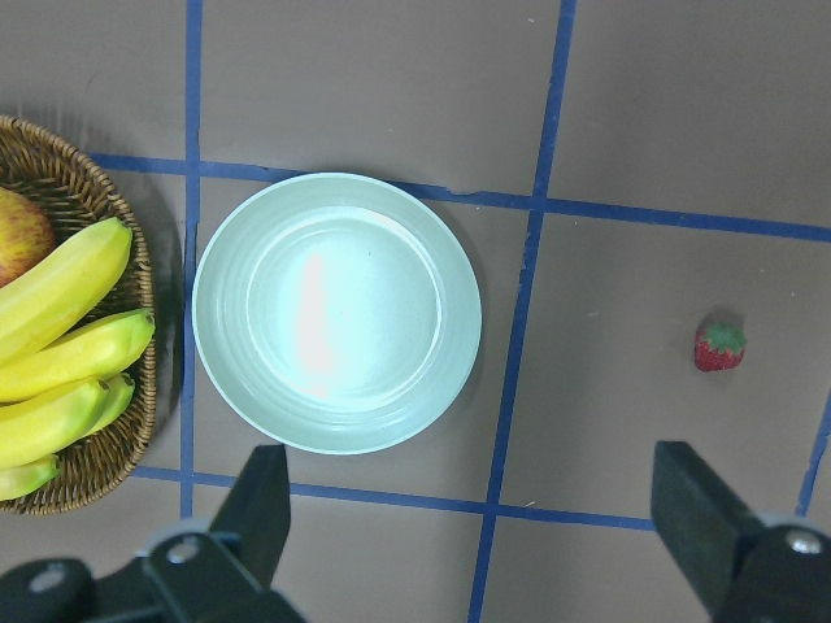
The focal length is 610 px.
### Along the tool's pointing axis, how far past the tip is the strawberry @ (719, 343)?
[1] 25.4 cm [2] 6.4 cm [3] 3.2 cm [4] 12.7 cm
1

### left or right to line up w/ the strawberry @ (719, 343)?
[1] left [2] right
2

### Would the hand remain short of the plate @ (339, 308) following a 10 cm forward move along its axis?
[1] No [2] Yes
2

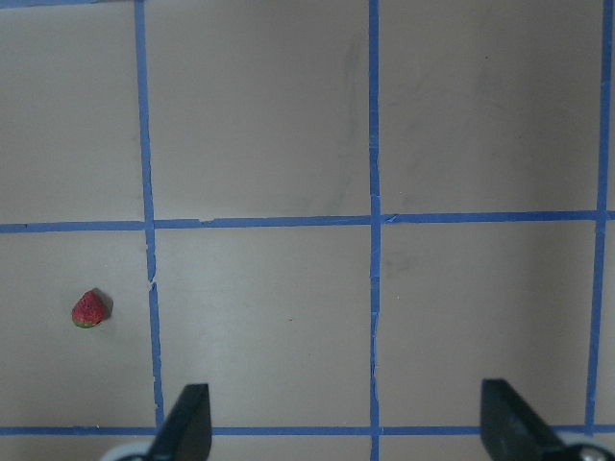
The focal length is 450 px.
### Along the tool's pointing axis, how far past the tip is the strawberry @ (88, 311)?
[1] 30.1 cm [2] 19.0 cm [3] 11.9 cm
1

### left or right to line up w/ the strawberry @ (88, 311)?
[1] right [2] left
2

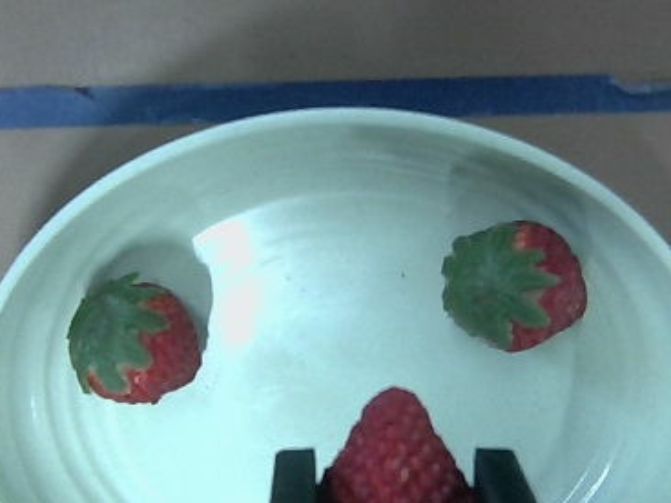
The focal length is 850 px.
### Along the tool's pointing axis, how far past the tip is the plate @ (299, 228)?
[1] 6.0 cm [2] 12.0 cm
1

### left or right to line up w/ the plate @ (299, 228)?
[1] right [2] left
2

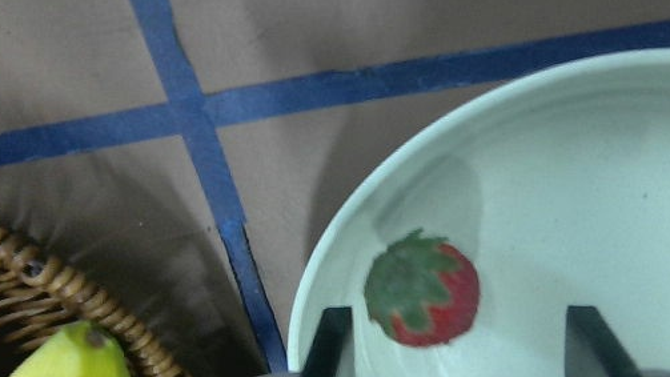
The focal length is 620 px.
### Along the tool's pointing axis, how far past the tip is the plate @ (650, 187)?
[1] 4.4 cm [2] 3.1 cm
2

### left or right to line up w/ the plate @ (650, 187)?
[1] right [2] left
1

